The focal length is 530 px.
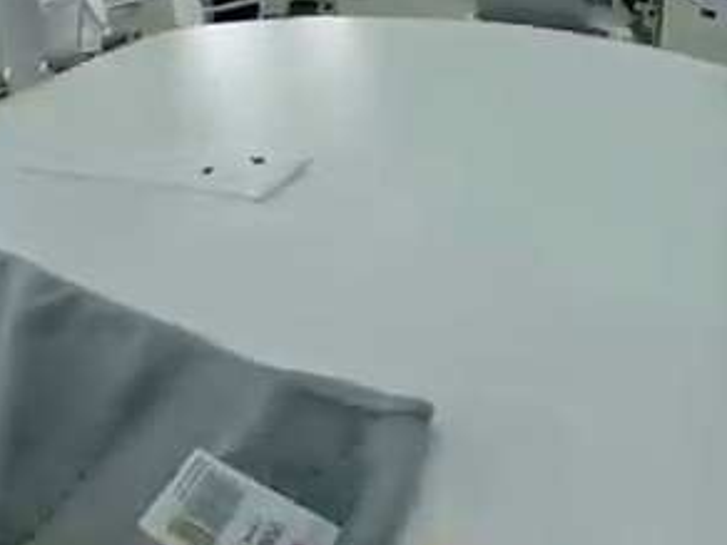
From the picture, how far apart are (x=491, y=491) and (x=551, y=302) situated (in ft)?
0.302

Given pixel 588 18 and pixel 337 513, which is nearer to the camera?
pixel 337 513

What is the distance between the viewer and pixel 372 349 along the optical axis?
7.56 inches

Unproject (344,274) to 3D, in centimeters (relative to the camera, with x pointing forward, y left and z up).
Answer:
(23.0, 0.8, -0.1)

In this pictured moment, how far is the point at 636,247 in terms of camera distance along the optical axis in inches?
9.28

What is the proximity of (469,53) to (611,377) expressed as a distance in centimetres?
47.6

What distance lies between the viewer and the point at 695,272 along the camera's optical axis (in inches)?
8.59

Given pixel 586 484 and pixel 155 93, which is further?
pixel 155 93

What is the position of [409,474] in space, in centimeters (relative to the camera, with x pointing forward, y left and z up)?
(14.8, -1.4, -5.9)

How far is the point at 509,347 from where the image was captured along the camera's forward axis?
189 millimetres

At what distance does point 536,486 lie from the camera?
0.141 meters

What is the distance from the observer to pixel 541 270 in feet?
0.736

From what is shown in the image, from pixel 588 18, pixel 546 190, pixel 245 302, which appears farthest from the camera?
pixel 588 18

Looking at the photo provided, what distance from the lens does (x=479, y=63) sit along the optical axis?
0.518m

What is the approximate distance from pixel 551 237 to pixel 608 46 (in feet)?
1.749

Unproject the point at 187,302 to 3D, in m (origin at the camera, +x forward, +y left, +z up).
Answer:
(0.222, 0.076, -0.012)

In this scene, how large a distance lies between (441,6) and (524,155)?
224.8 centimetres

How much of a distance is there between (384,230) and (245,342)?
0.094 meters

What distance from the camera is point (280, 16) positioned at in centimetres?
237.4

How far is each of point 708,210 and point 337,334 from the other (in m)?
0.234

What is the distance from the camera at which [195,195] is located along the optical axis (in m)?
0.307

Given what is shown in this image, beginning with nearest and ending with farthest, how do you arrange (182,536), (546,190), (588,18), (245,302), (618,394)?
(182,536)
(618,394)
(245,302)
(546,190)
(588,18)

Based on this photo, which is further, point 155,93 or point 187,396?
point 155,93
